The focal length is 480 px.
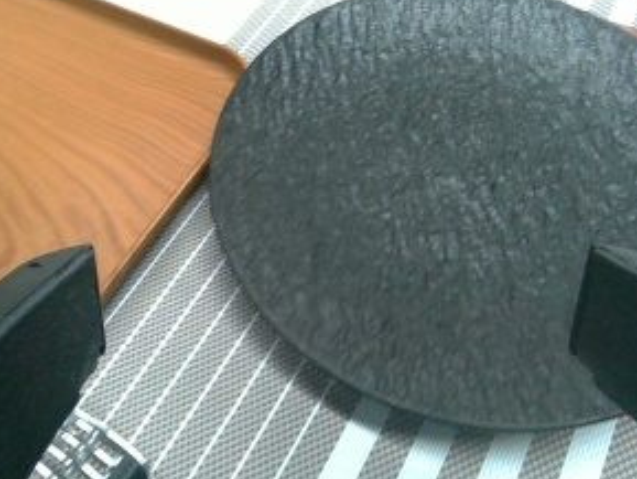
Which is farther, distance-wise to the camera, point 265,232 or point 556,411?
point 265,232

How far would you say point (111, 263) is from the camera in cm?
19.7

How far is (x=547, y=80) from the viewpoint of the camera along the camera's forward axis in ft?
0.73

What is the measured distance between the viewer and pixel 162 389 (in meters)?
0.18

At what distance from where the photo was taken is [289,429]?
17.2 centimetres

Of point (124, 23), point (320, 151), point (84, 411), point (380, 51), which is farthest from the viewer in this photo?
point (124, 23)

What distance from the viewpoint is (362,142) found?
0.21 meters

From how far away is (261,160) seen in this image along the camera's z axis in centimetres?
20.1

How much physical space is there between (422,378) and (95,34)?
0.25 meters

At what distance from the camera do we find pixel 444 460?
0.17 metres

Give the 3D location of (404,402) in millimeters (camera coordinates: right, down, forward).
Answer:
(27, 51, 153)

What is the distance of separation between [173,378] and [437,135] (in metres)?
0.15

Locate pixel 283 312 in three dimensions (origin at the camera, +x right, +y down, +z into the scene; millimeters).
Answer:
(-13, 25, 168)

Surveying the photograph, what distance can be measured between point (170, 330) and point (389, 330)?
0.280ft

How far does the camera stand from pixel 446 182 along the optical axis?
20.5 cm

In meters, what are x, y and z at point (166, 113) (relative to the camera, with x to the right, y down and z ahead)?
(-0.076, -0.063, 0.234)

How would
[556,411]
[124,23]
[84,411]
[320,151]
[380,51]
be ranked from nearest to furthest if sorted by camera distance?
[556,411]
[84,411]
[320,151]
[380,51]
[124,23]

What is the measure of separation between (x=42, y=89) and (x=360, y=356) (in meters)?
0.21

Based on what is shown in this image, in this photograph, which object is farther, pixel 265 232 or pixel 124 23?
pixel 124 23

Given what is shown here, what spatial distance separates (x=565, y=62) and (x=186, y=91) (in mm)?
182

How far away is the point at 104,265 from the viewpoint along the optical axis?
197mm

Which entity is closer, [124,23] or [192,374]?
[192,374]

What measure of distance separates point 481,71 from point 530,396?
0.15m
